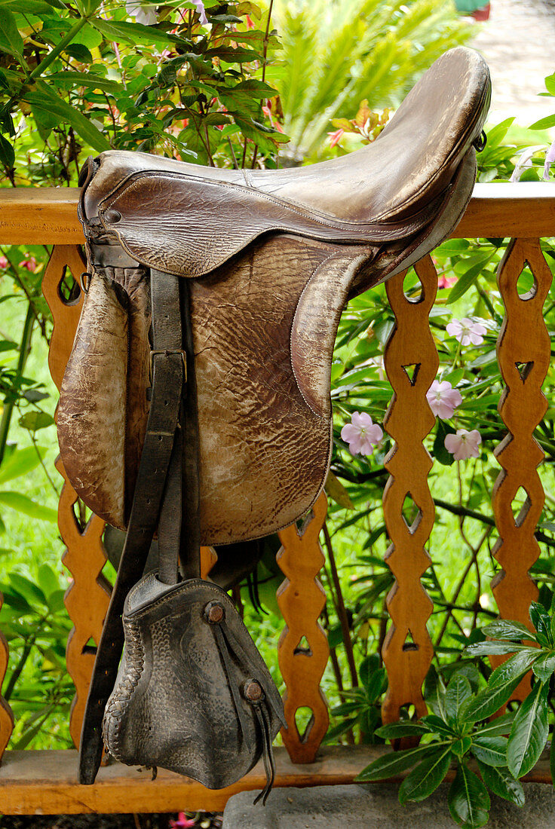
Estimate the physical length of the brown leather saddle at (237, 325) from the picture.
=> 89.2cm
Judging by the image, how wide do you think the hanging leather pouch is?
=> 17.6cm
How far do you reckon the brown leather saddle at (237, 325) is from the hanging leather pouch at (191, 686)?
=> 38.8cm
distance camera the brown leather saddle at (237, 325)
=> 95.9cm
